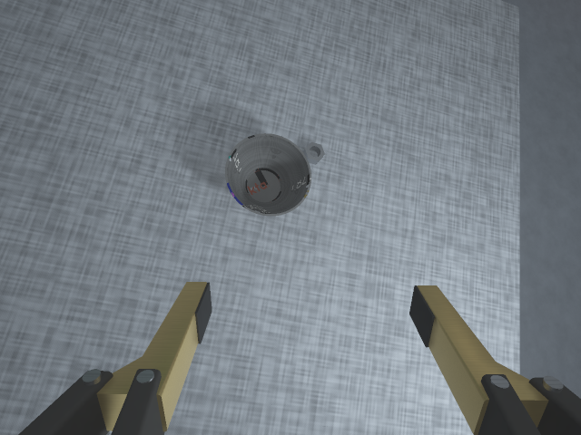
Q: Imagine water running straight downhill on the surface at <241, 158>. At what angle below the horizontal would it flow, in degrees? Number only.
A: 61
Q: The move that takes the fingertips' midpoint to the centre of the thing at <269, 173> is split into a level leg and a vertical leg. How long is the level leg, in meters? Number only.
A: 0.148
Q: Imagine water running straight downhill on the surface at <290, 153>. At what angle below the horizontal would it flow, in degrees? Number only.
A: 62
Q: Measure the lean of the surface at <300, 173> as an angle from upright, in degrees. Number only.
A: 29
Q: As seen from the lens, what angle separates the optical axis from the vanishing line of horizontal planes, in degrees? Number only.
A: 72
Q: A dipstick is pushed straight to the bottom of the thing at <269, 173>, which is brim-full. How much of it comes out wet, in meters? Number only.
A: 0.048
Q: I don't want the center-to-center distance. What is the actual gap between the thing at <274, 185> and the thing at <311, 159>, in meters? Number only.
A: 0.035
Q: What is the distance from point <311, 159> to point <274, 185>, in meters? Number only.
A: 0.064
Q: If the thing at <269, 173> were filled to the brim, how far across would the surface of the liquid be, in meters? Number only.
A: 0.101
